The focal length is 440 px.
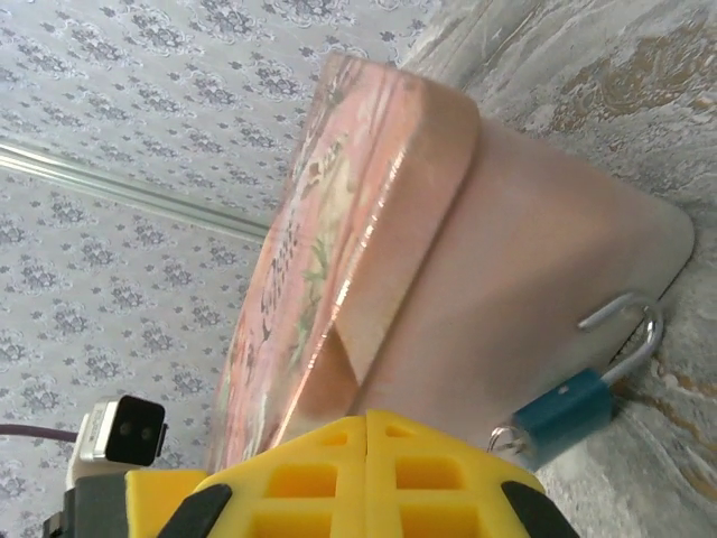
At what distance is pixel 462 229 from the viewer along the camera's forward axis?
0.305 ft

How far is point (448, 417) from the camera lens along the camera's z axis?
0.120 meters

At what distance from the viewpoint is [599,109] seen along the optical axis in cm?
15.8

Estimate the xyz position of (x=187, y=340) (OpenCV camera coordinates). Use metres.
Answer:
(-0.292, 0.119, 0.738)

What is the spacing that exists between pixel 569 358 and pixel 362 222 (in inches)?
2.74

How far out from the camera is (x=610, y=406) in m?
0.118

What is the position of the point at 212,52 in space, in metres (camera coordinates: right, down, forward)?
(-0.159, -0.234, 0.467)

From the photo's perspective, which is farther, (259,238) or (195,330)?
(259,238)

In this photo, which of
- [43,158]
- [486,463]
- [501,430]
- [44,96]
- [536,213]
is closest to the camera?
[486,463]

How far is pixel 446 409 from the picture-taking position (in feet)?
0.387

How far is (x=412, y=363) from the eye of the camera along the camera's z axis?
0.107 m

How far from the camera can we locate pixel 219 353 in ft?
2.466

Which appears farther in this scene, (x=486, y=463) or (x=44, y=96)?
(x=44, y=96)

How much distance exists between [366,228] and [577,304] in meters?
0.058

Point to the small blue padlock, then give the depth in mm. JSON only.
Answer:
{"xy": [568, 407], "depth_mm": 116}

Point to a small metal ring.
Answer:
[505, 437]

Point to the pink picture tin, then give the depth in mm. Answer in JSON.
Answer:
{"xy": [527, 257], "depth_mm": 99}

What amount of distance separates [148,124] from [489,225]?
62.9 centimetres

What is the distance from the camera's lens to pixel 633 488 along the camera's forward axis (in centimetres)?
11.1

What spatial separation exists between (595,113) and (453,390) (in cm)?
11.7
